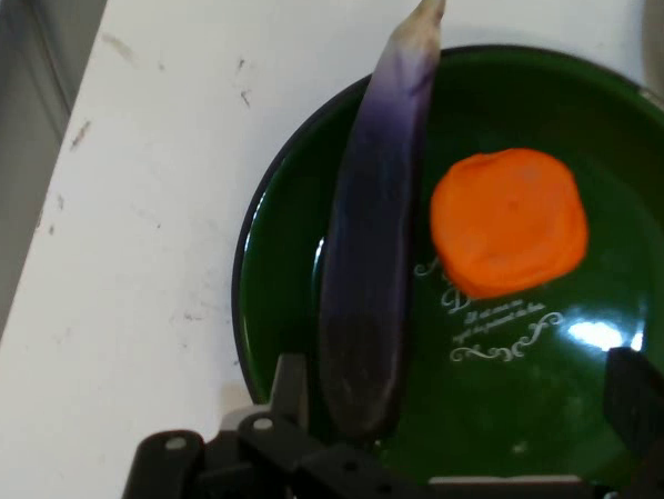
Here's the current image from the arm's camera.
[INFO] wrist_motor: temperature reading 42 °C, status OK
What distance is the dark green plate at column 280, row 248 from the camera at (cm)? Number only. 32.7
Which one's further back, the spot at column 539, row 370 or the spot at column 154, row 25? spot at column 154, row 25
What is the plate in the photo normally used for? A plate is normally used for holding or serving food.
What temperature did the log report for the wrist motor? The log reported a wrist motor temperature of 42 °C.
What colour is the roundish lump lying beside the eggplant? The roundish lump is bright orange.
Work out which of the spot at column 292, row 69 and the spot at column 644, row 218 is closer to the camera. spot at column 644, row 218
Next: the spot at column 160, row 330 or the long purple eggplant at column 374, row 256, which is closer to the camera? long purple eggplant at column 374, row 256
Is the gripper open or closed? It is open.
